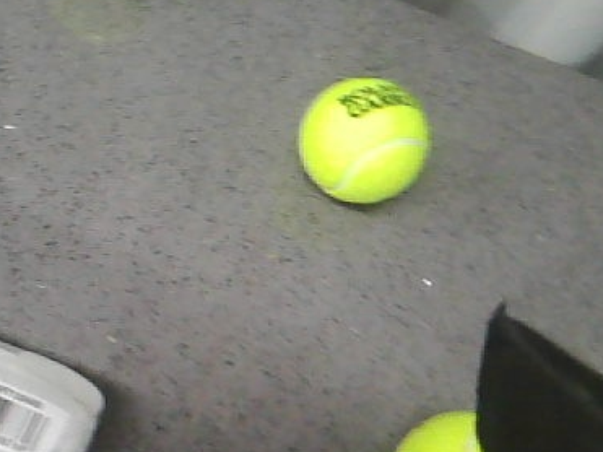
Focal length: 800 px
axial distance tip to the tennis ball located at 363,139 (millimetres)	289
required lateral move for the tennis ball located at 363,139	right
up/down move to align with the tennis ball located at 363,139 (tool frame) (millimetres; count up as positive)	-58
